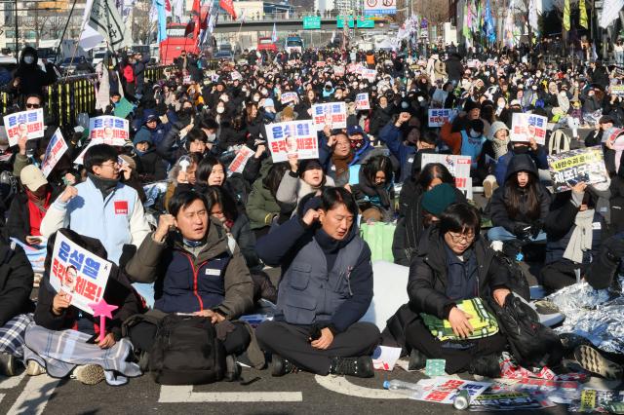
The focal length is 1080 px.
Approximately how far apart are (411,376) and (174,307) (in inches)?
62.5

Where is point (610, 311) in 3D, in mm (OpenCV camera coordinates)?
(2004, 696, 7234)

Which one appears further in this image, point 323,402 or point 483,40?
point 483,40

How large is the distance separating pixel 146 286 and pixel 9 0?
18457mm

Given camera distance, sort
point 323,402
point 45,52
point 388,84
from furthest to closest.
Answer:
point 45,52
point 388,84
point 323,402

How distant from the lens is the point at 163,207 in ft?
40.0

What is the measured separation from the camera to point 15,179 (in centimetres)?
1178

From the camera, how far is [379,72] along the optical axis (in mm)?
48125

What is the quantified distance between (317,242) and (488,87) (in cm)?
2377

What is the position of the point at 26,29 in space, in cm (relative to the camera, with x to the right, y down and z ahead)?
(-1642, -1025, 6212)

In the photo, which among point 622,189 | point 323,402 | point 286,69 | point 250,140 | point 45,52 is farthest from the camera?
point 286,69

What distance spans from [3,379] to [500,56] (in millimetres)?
49715

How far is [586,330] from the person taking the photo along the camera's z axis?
727 centimetres

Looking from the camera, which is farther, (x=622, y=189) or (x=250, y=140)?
(x=250, y=140)

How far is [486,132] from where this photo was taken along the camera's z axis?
1565cm

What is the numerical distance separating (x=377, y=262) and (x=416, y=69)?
3807 cm

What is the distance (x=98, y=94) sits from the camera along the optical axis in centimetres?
2245

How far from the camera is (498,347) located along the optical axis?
6879 mm

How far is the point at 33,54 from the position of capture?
16.8 meters

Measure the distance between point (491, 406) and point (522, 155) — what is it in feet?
14.2

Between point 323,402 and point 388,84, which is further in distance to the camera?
point 388,84

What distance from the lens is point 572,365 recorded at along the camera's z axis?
7.00m

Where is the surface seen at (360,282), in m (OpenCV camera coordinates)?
(0.31, 0.48, 6.83)
